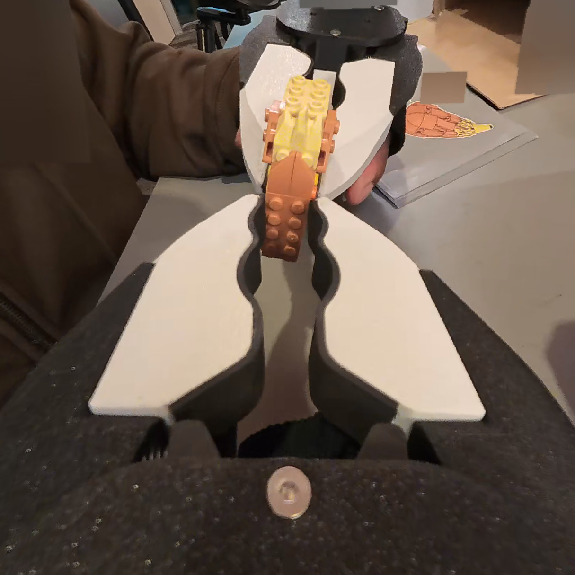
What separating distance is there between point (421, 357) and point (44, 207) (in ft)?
0.908

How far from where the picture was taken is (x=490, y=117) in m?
0.299

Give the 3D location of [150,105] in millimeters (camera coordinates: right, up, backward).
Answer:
(-127, 170, -331)

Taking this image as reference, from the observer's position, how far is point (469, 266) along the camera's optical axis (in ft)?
0.748

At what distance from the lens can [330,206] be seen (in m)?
0.118

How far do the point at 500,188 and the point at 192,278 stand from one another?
0.247 meters

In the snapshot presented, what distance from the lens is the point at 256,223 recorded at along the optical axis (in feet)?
0.385

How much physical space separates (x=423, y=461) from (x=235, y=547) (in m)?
0.033

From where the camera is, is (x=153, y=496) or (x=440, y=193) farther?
(x=440, y=193)

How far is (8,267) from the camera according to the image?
0.235 m

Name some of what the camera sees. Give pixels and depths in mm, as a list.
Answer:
- open box (484,8): 428 mm
- booklet (474,151): 280 mm

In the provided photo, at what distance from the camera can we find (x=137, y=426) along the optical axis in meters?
0.065

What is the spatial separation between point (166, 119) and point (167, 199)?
74 millimetres

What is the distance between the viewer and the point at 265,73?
172 mm

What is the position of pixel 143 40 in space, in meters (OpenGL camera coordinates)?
(-0.147, 0.252, -0.352)

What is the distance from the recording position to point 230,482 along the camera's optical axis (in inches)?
2.19
